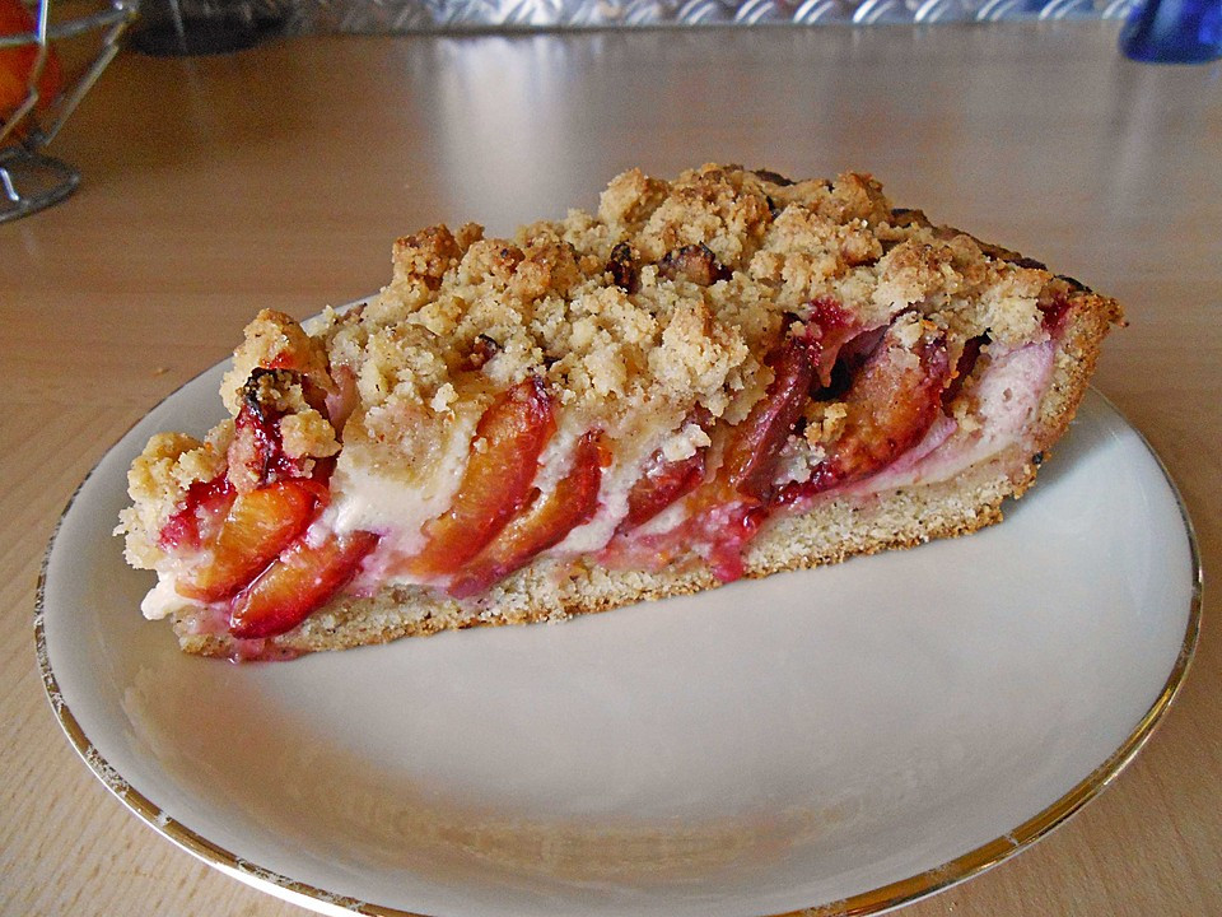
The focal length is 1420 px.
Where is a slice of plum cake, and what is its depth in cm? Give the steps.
Position in the image: (609, 418)
Edges: (120, 525), (1113, 303)
Apparent size = √((1113 - 120)² + (525 - 303)²) = 1018 px
Real size ≈ 13.0 cm
Depth = focal length × real size / apparent size = 1420 × 13.0 / 1018 = 18.1 cm
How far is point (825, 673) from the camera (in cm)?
17.3
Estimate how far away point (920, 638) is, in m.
0.18
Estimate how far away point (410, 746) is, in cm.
16.5
